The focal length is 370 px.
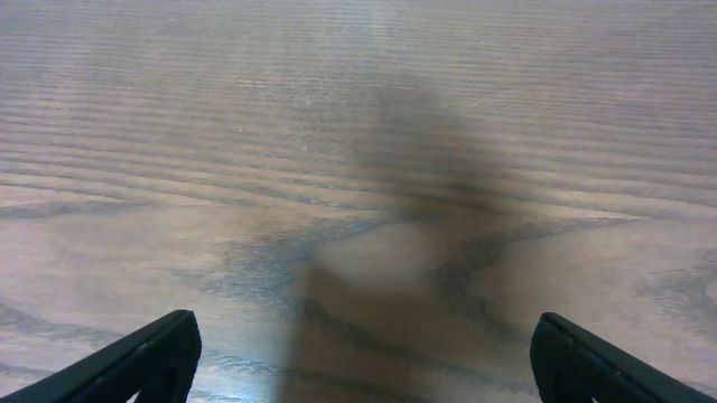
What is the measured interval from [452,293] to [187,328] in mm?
117

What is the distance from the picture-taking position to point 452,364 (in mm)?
158

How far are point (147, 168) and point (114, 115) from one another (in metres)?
0.044

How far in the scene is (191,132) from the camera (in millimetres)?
204

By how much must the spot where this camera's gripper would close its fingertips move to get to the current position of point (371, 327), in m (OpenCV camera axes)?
(0.006, 0.023, 0.069)

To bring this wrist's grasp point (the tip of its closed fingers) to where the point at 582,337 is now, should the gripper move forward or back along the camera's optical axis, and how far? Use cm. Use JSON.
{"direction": "back", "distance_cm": 1.8}

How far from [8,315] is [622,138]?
1.056 feet

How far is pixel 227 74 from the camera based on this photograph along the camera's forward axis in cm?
21.8

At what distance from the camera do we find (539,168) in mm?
192

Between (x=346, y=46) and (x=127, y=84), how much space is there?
0.441 feet

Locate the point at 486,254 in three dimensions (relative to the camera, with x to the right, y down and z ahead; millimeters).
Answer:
(61, 25, 175)

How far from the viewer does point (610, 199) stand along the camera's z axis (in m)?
0.184

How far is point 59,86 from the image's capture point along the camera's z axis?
21.7cm

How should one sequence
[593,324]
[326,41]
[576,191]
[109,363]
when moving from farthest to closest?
[326,41]
[576,191]
[593,324]
[109,363]

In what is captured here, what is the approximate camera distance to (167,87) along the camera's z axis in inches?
8.48

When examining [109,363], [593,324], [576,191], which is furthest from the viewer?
[576,191]

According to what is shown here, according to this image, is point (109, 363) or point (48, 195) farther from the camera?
point (48, 195)

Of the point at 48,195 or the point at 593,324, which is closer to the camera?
the point at 593,324

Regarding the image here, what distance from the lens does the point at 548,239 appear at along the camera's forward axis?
0.178 metres

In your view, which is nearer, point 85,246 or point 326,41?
point 85,246

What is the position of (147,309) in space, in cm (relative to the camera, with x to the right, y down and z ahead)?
(-10.0, 5.0, 16.9)

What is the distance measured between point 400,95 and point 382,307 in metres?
0.119

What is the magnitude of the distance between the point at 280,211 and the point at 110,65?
14.9cm

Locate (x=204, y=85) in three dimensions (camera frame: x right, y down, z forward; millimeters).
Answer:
(-93, -70, 215)

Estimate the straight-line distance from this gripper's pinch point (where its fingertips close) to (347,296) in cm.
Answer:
7.5

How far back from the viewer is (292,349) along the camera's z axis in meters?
0.162

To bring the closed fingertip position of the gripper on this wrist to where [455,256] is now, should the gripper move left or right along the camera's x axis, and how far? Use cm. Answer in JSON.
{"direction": "right", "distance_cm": 4.6}
